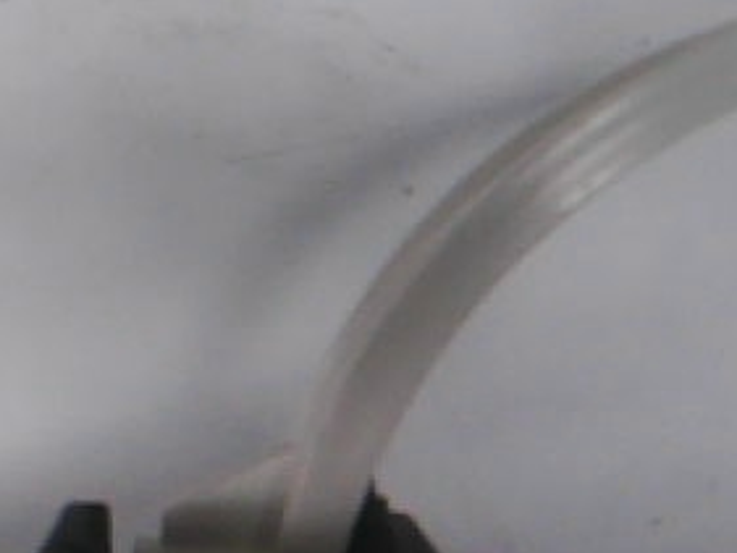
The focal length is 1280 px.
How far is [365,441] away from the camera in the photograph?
120 millimetres

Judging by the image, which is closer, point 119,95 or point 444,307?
point 444,307

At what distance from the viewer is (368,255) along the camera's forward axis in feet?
0.626

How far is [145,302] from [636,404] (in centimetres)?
7.6

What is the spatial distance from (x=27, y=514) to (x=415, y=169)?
0.076m

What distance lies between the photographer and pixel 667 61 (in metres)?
0.121

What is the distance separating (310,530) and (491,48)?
0.097m

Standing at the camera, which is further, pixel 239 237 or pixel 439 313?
pixel 239 237

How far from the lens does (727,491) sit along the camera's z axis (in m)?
0.202

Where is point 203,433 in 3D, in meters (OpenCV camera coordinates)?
(-0.024, 0.023, 0.186)

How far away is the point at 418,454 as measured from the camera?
192mm

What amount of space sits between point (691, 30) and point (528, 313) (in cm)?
4.9

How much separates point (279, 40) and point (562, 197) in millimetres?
81

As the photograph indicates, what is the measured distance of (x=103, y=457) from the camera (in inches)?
7.23

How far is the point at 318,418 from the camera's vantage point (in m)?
0.121

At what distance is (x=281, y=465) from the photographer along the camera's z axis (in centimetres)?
12.5

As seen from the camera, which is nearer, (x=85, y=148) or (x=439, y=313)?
(x=439, y=313)

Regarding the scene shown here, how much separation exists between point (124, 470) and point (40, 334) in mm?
23

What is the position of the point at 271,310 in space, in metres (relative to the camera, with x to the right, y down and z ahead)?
(-0.014, 0.005, 0.188)

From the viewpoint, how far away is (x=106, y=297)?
18.4 centimetres

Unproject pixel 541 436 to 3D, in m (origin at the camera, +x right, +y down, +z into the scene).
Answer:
(0.026, 0.024, 0.197)
